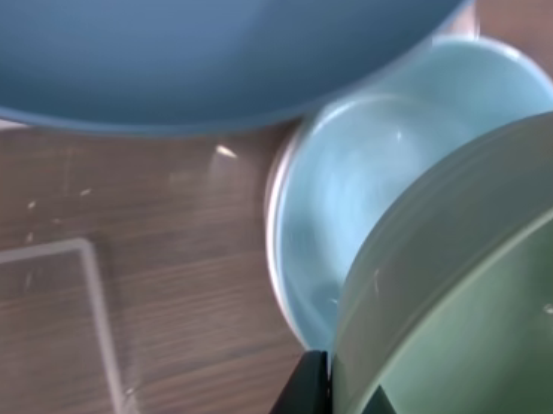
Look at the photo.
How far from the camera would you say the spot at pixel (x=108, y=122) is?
~101 mm
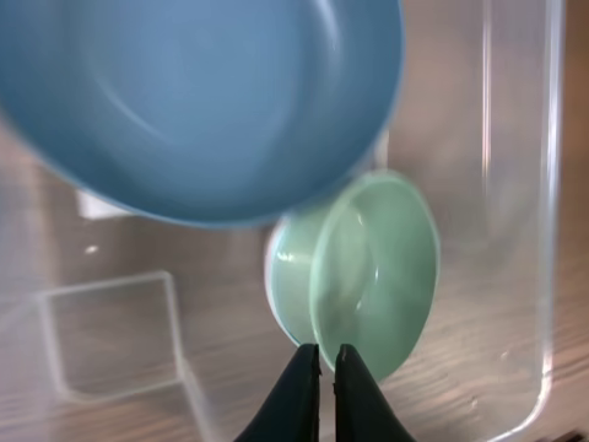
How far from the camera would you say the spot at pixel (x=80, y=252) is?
~248 mm
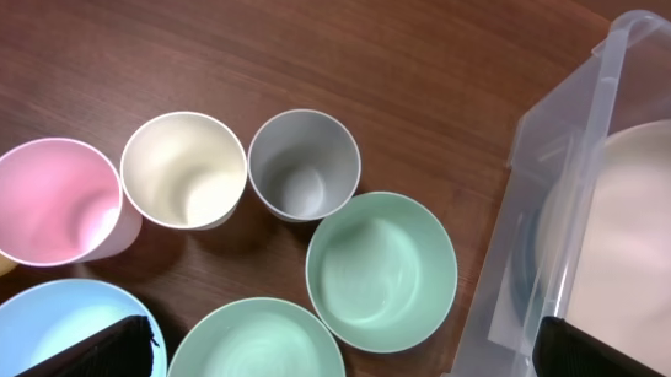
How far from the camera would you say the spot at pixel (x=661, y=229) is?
~367 mm
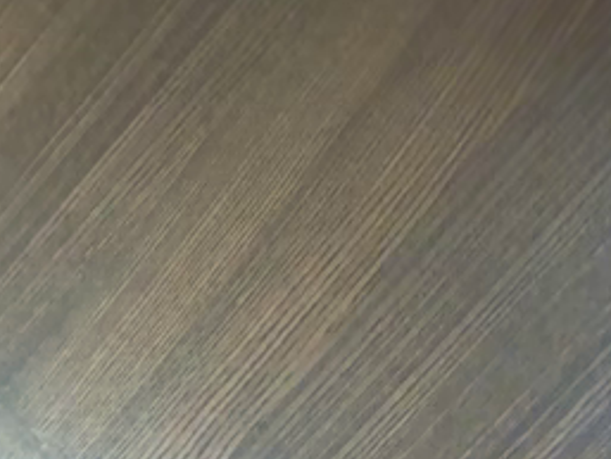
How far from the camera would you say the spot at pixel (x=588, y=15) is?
~351 mm
